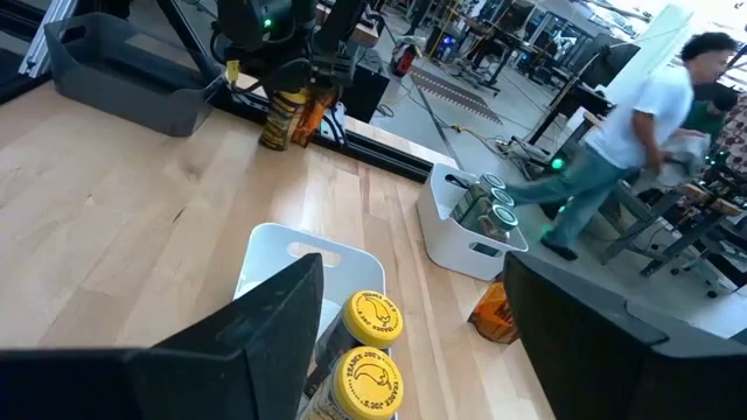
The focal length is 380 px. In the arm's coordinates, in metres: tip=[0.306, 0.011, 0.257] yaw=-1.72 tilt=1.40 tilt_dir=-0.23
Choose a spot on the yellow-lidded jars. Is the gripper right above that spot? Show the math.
Yellow-lidded jars: at (371, 351)
Going straight down, the gripper lands: below the image
Error right in the image ≈ 0.053 m
Error up in the image ≈ 0.090 m
Image right, in the arm's axes = (cos(yaw), sin(yaw)) = (cos(-1.72), sin(-1.72)) = (-0.149, -0.989)
Image up, in the arm's axes = (-sin(yaw), cos(yaw)) = (0.989, -0.149)
Move = error right × image right + error up × image up = 0.053 × (-0.149, -0.989) + 0.090 × (0.989, -0.149) = (0.081, -0.066) m
Goal = tip + move = (0.306, 0.011) + (0.081, -0.066) = (0.387, -0.055) m
Length of the move = √(0.081² + (-0.066)²) = 0.104 m
Lined up (within 0.02 m)? 0.104 ≥ 0.02, so no
